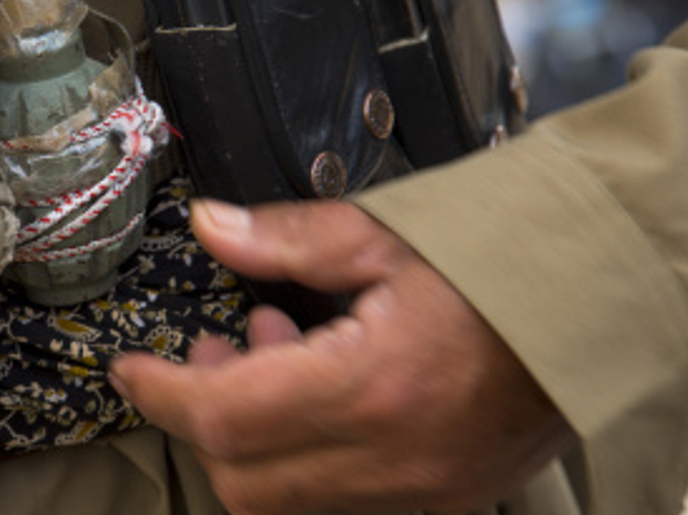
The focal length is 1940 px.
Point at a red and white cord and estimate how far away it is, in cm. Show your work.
Pixel: (99, 194)
Edge pixels: (18, 262), (159, 106)
Size in the image = √((159 − 18)² + (262 − 106)²) = 210 px
Real size ≈ 6.7 cm
Depth = focal length × real size ÷ size in the image = 1940 × 6.7 ÷ 210 = 61.9 cm
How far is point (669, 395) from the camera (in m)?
0.566
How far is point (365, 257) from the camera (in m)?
0.567
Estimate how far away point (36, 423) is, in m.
0.649
